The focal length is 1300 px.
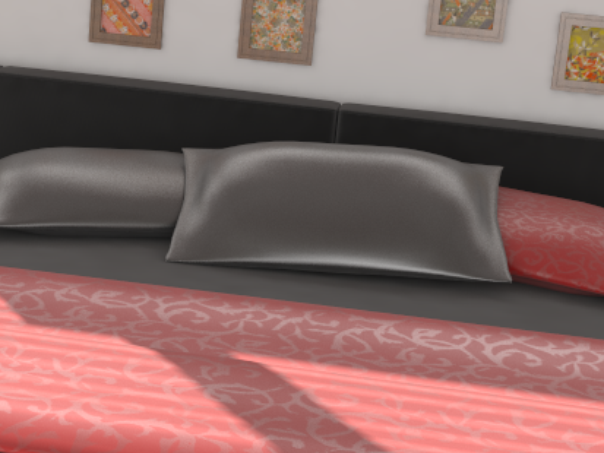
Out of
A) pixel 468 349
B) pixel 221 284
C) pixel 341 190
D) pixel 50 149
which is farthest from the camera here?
pixel 50 149

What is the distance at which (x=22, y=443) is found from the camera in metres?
1.65

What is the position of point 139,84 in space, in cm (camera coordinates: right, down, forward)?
(-42, -37, 335)

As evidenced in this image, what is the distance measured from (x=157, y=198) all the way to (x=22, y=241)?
0.31m

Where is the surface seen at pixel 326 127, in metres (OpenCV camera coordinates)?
(0.06, -0.25, 3.29)

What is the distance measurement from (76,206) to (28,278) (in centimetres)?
44

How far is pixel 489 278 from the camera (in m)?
2.67

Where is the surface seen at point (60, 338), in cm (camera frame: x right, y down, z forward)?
(-38, 17, 202)

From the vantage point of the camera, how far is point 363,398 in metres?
1.89

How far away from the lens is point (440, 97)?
11.3ft

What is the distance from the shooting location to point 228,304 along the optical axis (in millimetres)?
2306

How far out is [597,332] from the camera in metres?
2.50

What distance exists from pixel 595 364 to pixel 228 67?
5.22 ft

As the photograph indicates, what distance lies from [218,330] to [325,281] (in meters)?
0.51

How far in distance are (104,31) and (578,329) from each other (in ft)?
5.31

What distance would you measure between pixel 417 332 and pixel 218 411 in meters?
0.57

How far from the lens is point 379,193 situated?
8.99ft

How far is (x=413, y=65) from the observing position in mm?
3420

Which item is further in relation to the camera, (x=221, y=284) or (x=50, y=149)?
(x=50, y=149)

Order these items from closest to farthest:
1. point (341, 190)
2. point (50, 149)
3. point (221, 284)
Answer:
1. point (221, 284)
2. point (341, 190)
3. point (50, 149)

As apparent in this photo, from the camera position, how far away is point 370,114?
3274mm

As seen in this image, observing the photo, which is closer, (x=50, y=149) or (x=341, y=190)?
(x=341, y=190)

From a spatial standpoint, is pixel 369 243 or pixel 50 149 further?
pixel 50 149
